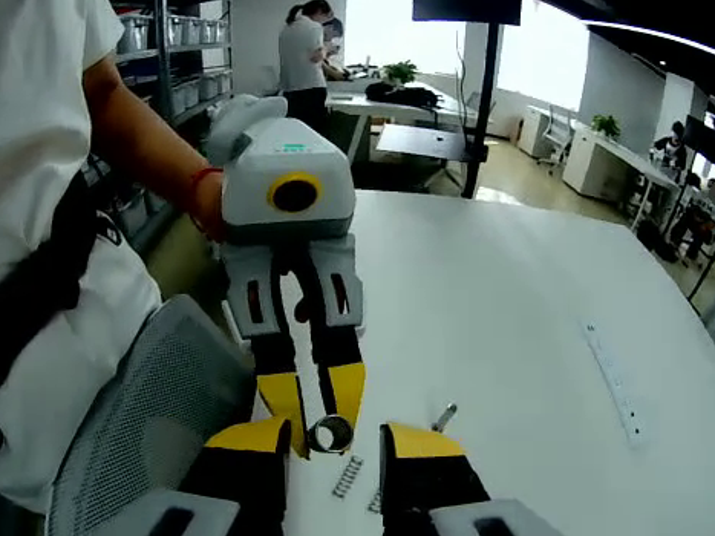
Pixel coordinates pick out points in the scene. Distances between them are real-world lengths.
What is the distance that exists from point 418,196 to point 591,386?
62.4 centimetres

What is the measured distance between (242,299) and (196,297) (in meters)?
1.51

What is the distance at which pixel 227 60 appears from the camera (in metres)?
2.71

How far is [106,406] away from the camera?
0.683 feet

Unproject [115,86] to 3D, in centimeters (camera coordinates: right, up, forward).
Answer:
(-25.4, 19.9, 23.6)

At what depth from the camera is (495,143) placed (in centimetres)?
451.8

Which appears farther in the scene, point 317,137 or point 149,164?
point 149,164

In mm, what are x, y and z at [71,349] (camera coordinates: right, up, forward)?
(-203, -59, 160)

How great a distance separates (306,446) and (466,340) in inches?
15.43

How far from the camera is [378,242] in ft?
2.18

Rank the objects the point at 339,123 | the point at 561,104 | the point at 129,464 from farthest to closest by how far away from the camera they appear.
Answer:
the point at 561,104, the point at 339,123, the point at 129,464

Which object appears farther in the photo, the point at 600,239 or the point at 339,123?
the point at 339,123

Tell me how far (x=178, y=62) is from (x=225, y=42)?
0.59 meters

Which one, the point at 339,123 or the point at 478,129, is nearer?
the point at 478,129

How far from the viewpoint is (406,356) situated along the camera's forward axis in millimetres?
451

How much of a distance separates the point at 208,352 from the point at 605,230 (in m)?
1.18

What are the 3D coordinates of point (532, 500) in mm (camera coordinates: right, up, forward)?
(224, -282, 282)

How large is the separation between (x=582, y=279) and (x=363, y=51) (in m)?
4.38

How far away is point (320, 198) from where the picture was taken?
0.552 feet

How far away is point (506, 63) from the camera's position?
3844 mm

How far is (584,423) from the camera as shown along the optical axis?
36.3 cm

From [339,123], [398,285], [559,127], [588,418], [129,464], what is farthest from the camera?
[559,127]

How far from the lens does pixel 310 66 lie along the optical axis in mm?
1926
